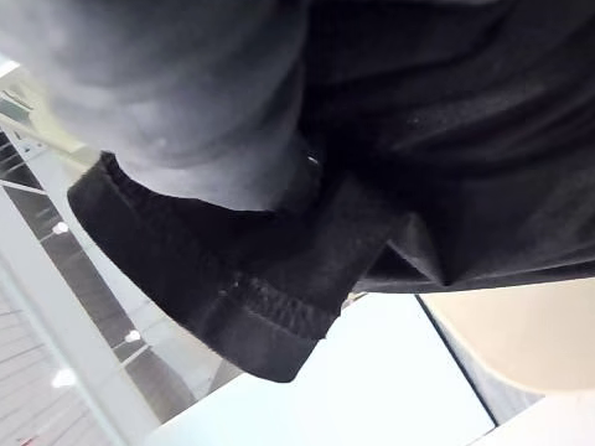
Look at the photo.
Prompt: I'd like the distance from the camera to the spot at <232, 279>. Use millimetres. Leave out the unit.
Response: 87

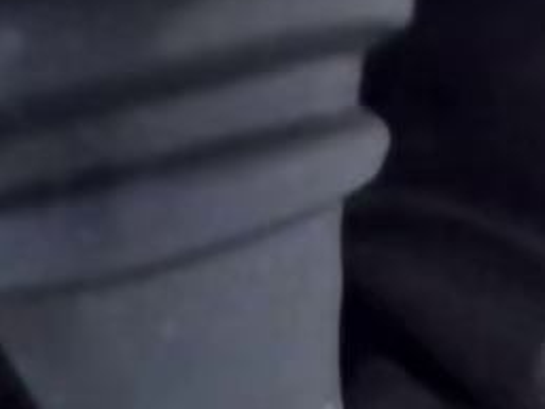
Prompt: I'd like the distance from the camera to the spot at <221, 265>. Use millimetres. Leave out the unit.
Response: 71

